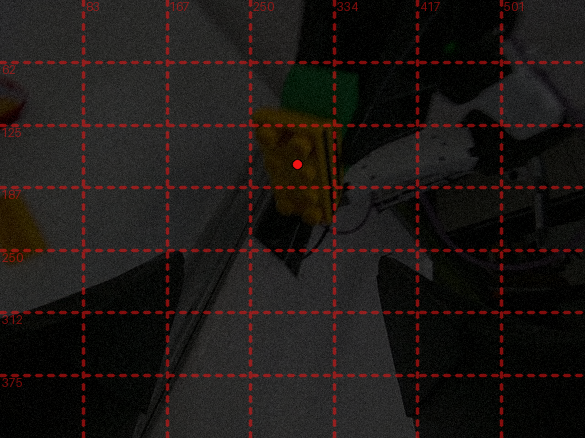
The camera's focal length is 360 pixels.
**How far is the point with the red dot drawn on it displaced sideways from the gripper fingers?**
Right: 0.8 cm

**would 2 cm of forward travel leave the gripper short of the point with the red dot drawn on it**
Yes

